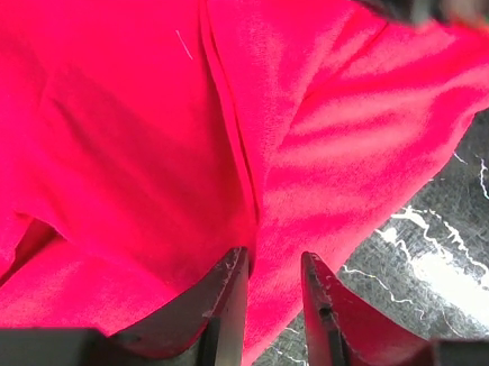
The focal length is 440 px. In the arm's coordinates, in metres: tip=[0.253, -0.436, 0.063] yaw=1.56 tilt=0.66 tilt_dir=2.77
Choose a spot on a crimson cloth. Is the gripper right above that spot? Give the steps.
Crimson cloth: at (160, 97)
Going straight down, the gripper lands at: (254, 229)
Error right in the image ≈ -0.035 m
Error up in the image ≈ 0.053 m
Image right, in the arm's axes = (cos(yaw), sin(yaw)) = (cos(1.56), sin(1.56)) = (0.011, 1.000)
Image up, in the arm's axes = (-sin(yaw), cos(yaw)) = (-1.000, 0.011)
Move = error right × image right + error up × image up = -0.035 × (0.011, 1.000) + 0.053 × (-1.000, 0.011) = (-0.053, -0.034) m
Target = tip + move = (0.253, -0.436) + (-0.053, -0.034) = (0.200, -0.470) m
Distance to move = √((-0.053)² + (-0.034)²) = 0.063 m
Lined up (within 0.02 m)? 0.063 ≥ 0.02, so no
